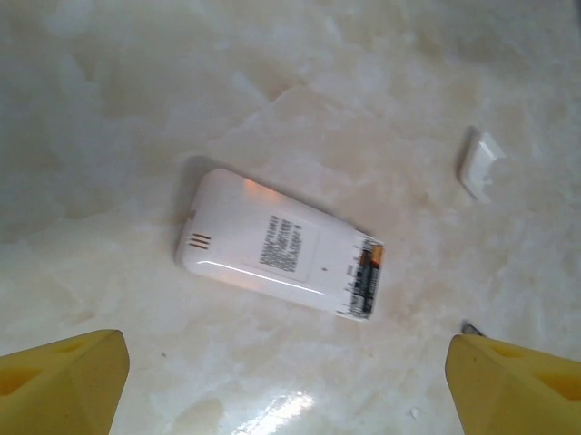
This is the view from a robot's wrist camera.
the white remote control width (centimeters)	5
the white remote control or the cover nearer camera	white remote control
